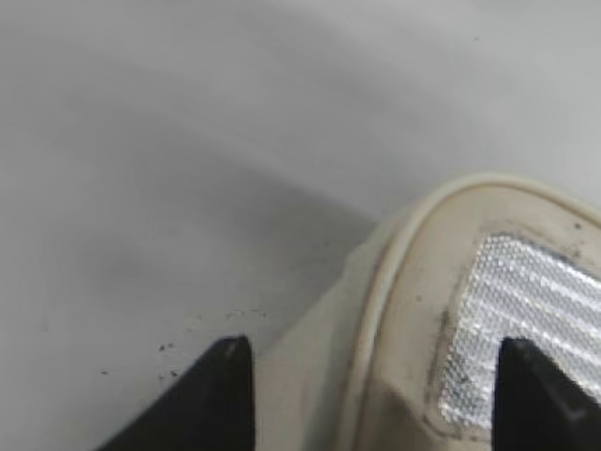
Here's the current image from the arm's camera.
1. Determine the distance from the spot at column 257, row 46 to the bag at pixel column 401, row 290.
20.9 cm
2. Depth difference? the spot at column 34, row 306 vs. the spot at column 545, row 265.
11.2 cm
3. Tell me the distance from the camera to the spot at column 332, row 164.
31.2 cm
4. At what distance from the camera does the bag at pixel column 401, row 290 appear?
14.5 cm
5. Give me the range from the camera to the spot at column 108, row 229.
28.1 cm
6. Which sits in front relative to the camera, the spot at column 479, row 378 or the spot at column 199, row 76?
the spot at column 479, row 378
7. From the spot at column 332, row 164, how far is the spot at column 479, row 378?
18.1 cm
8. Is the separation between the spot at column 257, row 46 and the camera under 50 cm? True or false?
true
